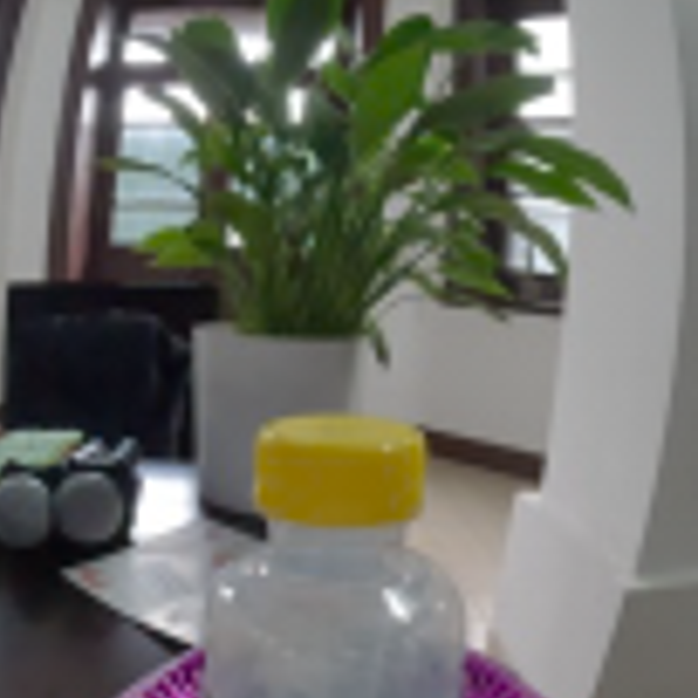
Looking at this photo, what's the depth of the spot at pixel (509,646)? That's 1.37 metres.
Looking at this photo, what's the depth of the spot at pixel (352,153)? That's 0.51 metres.
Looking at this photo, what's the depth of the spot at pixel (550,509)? That's 1.31 metres.
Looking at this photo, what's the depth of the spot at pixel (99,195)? That's 3.41 metres.
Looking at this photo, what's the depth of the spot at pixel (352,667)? That's 0.10 metres.
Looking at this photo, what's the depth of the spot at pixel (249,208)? That's 0.48 metres.
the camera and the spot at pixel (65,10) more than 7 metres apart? No.
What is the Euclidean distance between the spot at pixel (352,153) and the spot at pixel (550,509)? My estimate is 1.07 metres.
